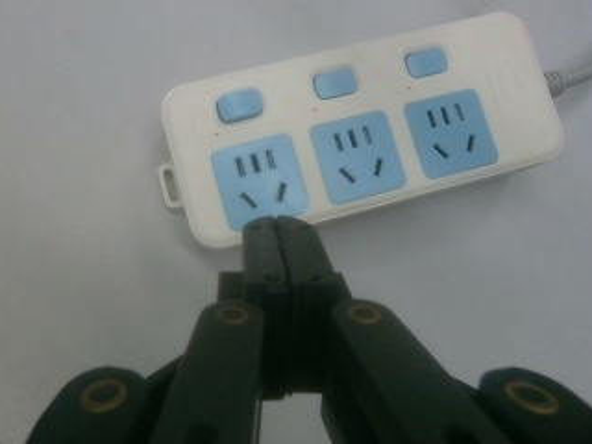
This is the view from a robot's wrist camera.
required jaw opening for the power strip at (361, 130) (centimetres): 7.0
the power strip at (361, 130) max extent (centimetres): 17.7
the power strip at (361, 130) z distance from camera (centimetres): 16.9
